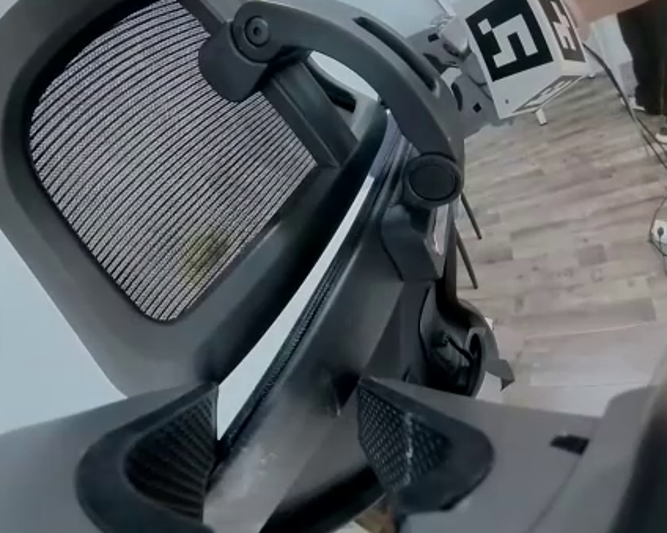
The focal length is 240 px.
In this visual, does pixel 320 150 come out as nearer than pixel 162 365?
No

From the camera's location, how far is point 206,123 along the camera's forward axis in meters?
0.096

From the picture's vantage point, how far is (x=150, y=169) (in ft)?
0.275

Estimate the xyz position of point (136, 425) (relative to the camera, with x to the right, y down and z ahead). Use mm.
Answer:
(-48, 43, 41)

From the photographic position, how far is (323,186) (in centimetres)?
12.0

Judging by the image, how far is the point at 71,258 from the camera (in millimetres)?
63

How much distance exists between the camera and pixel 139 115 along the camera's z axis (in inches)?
3.08

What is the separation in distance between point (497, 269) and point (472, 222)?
11.49 inches

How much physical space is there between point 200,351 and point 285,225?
2.73 inches

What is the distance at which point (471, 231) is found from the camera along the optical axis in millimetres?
1344

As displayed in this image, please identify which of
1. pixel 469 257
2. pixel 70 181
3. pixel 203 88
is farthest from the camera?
pixel 469 257

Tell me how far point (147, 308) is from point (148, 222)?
40mm

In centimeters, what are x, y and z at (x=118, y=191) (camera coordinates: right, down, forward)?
(-9.5, -3.5, 7.7)

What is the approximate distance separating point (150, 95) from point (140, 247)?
80 mm

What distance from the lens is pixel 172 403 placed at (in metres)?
0.057

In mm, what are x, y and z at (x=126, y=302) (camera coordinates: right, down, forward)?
(-88, 17, 78)

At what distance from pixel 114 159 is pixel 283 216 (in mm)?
88

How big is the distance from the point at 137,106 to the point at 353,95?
0.147m

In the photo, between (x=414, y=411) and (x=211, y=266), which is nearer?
(x=414, y=411)

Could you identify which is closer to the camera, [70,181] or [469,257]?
[70,181]

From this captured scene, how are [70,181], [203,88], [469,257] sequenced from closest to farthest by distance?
[70,181] → [203,88] → [469,257]

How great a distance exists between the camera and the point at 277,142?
114 mm

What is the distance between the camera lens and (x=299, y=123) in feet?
0.373
